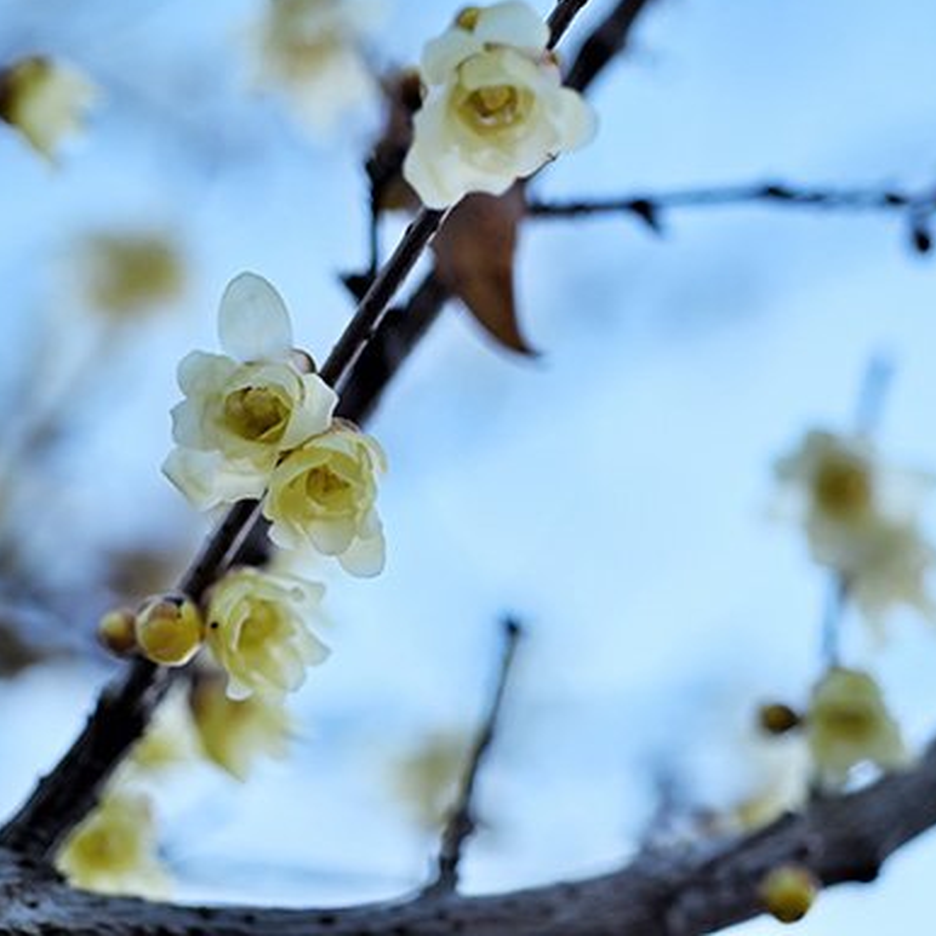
(1) Judging by the image, how wide do you think the open blossom facing camera at (243, 401) is?
Solution: 1.7 cm
(2) real length of the thin twig at (471, 772)?
Solution: 3.8 cm
(3) Range to the thin twig at (471, 772)?
Solution: 34.9 cm
